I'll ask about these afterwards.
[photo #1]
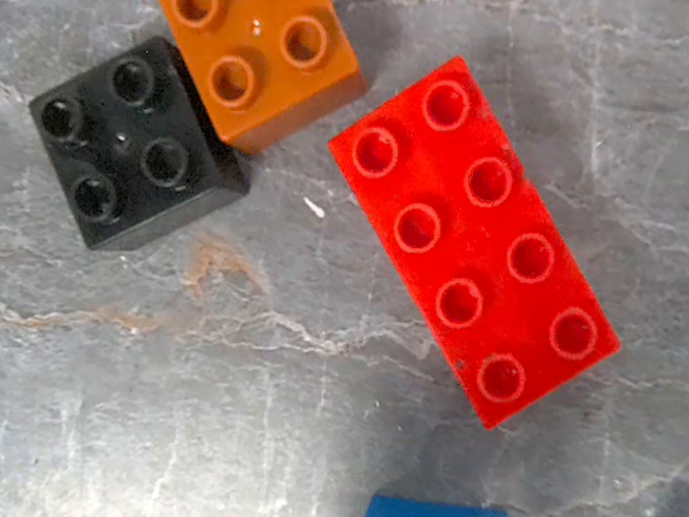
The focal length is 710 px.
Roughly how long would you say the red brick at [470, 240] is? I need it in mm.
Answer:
It comes to about 63 millimeters.
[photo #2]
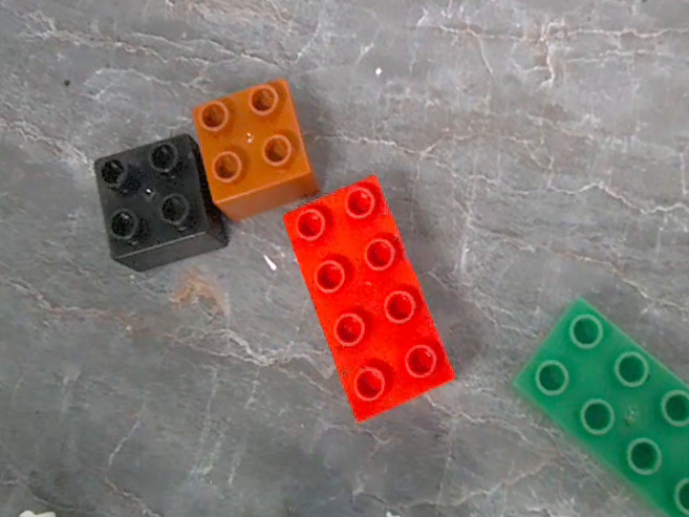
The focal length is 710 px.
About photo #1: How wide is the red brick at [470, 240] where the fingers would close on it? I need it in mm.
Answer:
I'd estimate 31 millimeters.
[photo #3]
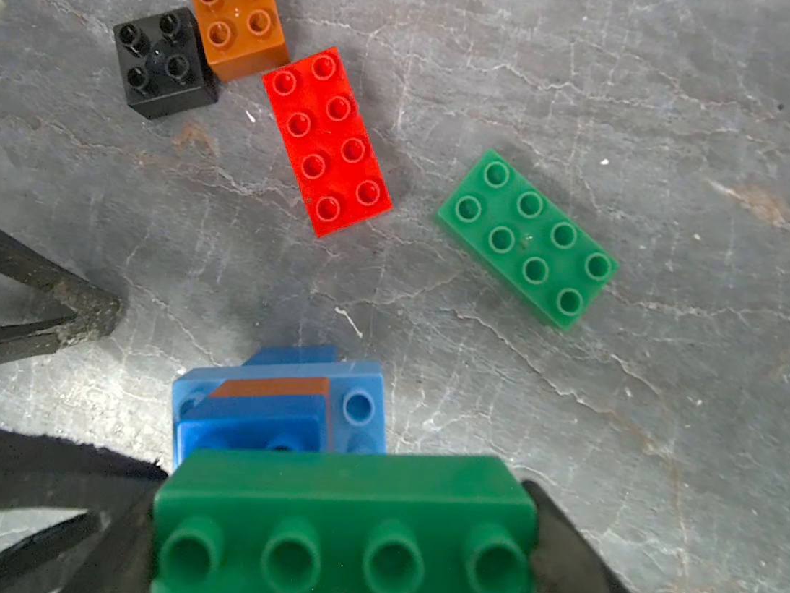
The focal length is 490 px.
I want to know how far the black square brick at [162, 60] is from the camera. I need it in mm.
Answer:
194 millimeters.
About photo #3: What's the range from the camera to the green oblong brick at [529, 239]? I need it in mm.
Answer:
Estimated at 182 millimeters.
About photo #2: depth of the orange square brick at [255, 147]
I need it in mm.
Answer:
Somewhere near 220 millimeters.
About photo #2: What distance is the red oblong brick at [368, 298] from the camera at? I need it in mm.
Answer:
211 millimeters from the camera.
